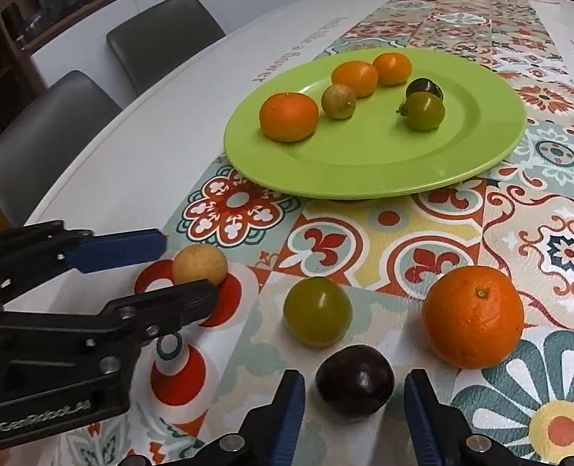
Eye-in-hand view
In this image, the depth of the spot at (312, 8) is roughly 629 mm.
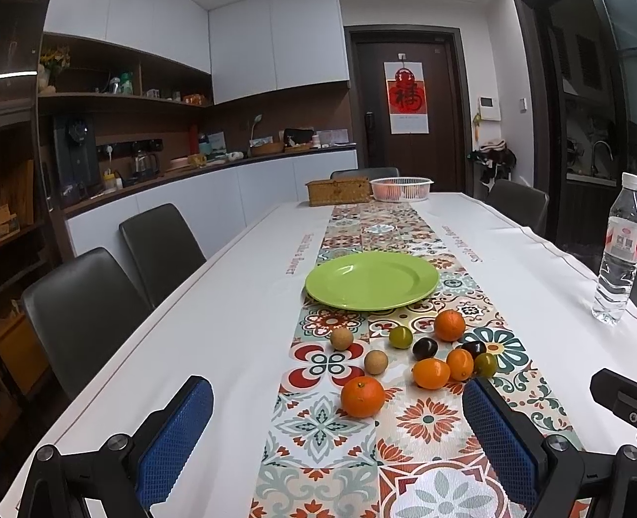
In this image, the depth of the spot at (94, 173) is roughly 1175 mm.
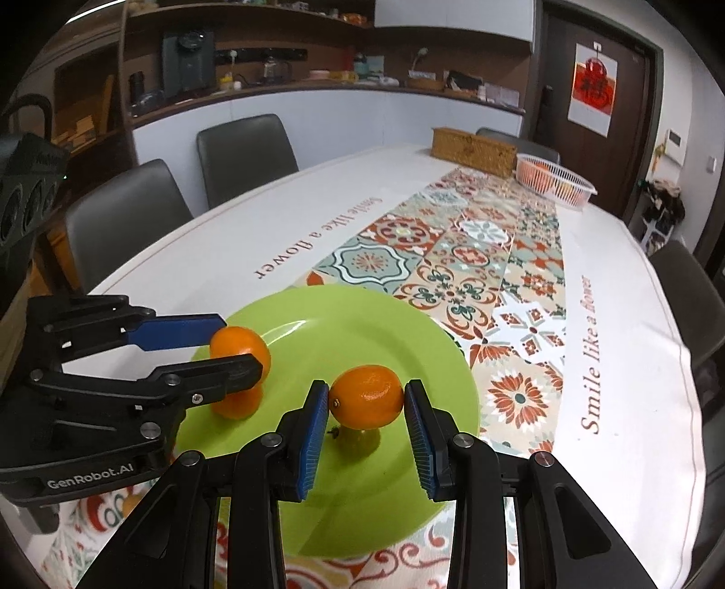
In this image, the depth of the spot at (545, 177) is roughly 580 mm.
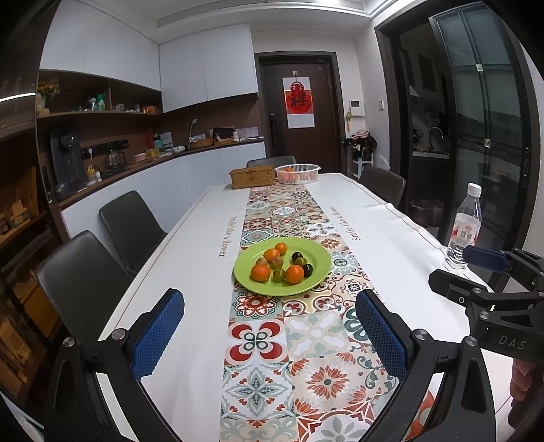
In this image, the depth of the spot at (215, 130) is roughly 2090 mm.
